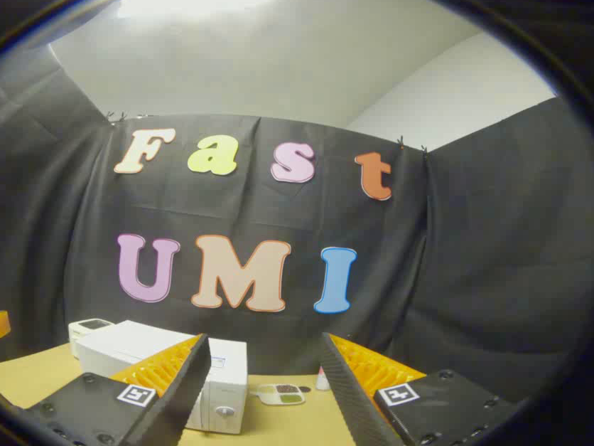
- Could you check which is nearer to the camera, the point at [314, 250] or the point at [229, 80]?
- The point at [314, 250].
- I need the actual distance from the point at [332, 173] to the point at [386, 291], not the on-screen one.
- 26.1 in.
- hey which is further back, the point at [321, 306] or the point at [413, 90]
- The point at [413, 90].
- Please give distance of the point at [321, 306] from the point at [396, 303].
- 15.2 in.
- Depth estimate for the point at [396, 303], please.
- 37.8 in.
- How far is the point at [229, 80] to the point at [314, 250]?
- 77.6 in.
